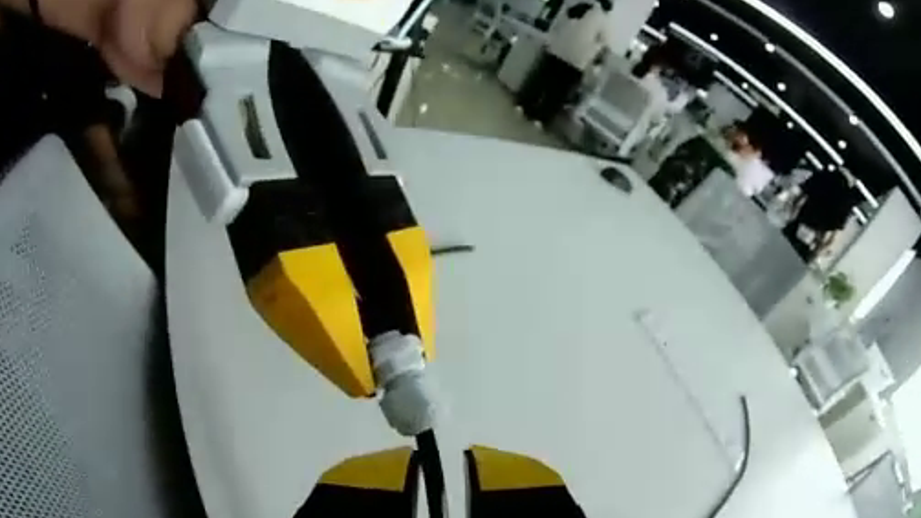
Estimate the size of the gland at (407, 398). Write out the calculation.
Physical size ≈ 3.3 cm
Edge pixels: (395, 331), (414, 436)
Size in the image = √((414 − 395)² + (436 − 331)²) = 107 px
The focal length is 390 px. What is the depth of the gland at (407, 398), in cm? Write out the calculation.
Distance from the camera = focal length × physical size ÷ size in the image = 390 × 3.3 ÷ 107 = 12.0 cm
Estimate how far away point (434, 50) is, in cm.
390.2
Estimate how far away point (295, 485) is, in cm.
22.2
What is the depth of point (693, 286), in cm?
69.6
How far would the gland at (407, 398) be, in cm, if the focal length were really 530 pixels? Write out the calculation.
Distance from the camera = focal length × physical size ÷ size in the image = 530 × 3.3 ÷ 107 = 16.3 cm
